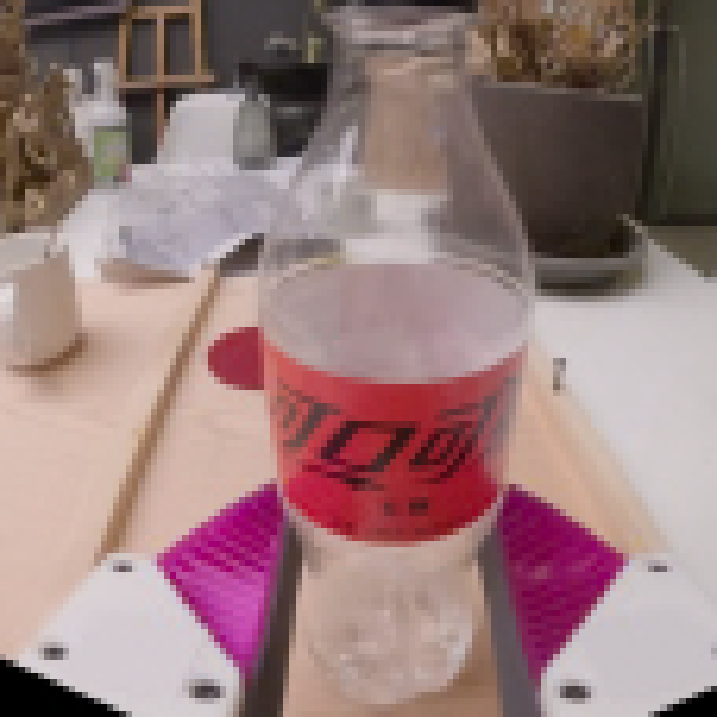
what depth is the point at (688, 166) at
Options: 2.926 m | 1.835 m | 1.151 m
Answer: 2.926 m
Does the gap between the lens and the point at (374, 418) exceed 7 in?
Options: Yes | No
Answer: No
